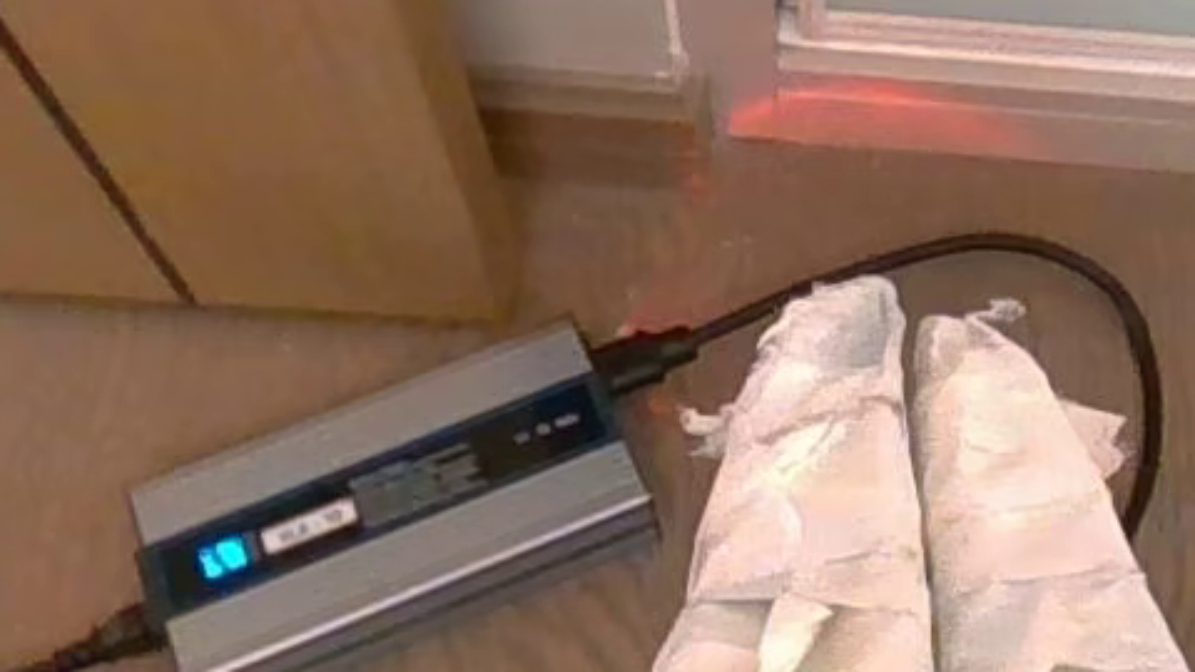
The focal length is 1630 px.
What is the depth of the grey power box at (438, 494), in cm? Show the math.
True span ~ 22.0 cm
Edge pixels: (148, 609), (616, 424)
Span in the image = sqrt((616 - 148)**2 + (609 - 424)**2) = 503 px
Depth = focal length * true span / span in the image = 1630 * 22.0 / 503 = 71.3 cm
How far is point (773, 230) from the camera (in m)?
0.840
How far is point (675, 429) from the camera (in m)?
0.792
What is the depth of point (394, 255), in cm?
75.0
